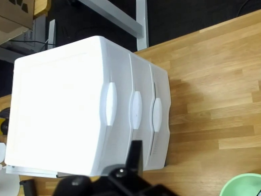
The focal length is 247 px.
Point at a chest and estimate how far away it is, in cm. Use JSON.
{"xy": [57, 105], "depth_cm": 54.7}
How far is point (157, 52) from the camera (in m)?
0.76
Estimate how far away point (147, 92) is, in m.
0.57
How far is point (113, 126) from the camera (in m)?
0.47
